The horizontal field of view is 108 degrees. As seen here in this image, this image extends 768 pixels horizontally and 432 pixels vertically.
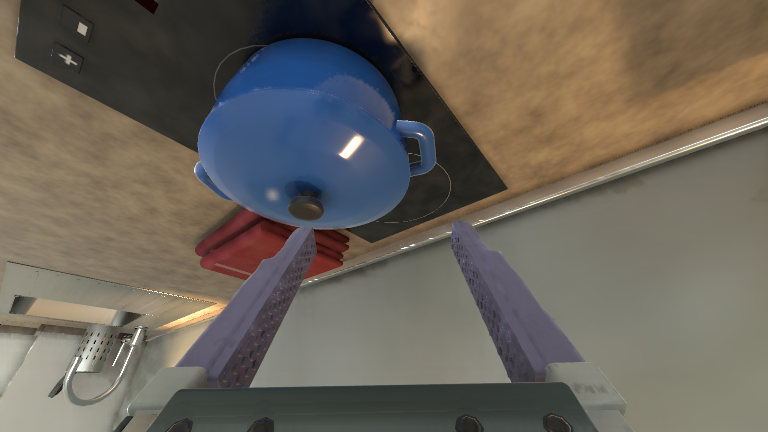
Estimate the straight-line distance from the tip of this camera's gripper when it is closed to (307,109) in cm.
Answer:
11.1

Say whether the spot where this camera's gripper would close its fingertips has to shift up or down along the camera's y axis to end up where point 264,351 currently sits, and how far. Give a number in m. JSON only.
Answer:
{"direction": "down", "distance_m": 0.035}

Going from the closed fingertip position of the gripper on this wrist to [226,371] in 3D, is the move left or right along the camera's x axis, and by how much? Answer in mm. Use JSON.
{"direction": "left", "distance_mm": 42}

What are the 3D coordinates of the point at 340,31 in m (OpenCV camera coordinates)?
(-0.039, -0.164, 0.249)

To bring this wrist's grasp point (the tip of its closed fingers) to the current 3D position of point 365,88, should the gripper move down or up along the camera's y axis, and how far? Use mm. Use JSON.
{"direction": "up", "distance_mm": 116}

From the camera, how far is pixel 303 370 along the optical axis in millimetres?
640

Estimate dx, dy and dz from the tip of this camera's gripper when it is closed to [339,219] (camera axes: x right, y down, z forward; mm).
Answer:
(-49, -9, 146)

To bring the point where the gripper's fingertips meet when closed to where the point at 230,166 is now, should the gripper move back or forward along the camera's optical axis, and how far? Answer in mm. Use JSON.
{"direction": "forward", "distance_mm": 78}

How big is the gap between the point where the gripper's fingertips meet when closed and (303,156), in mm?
108

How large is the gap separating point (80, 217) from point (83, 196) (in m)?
0.089

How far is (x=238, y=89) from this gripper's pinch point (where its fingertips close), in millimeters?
156

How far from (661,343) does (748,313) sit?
0.076 m

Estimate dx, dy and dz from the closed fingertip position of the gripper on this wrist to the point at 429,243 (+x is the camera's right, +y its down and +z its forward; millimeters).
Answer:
(91, 42, 386)

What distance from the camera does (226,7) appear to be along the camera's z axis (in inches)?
9.16

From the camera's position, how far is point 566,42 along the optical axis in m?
0.263

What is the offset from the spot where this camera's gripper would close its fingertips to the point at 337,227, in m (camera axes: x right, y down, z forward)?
(-0.056, 0.001, 0.176)

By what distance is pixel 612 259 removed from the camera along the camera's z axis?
36.0 centimetres

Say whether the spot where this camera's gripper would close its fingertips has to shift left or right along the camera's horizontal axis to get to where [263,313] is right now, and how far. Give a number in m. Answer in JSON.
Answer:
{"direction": "left", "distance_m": 0.042}

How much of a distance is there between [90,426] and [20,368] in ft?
1.222

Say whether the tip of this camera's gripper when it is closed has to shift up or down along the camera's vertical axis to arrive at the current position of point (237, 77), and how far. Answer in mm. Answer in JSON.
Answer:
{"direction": "up", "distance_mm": 123}
